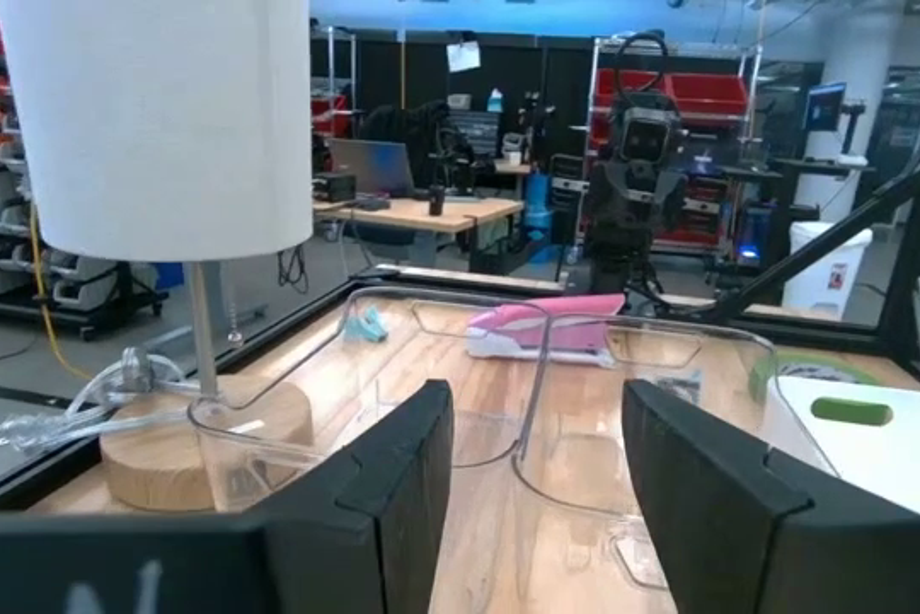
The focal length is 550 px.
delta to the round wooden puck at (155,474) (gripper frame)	Left 22.8 centimetres, down 16.3 centimetres and forward 19.8 centimetres.
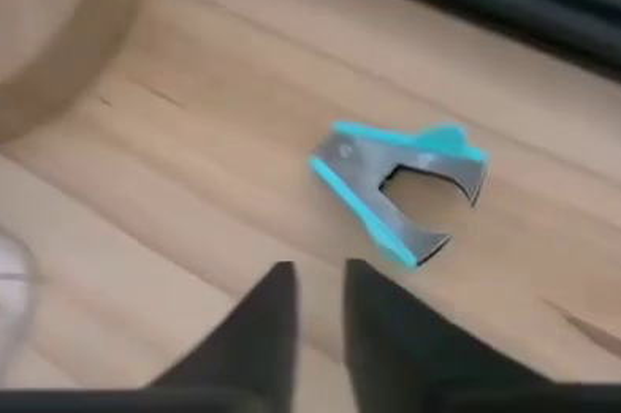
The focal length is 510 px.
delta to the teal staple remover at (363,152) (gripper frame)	Right 2.2 centimetres, up 0.5 centimetres and forward 8.3 centimetres.
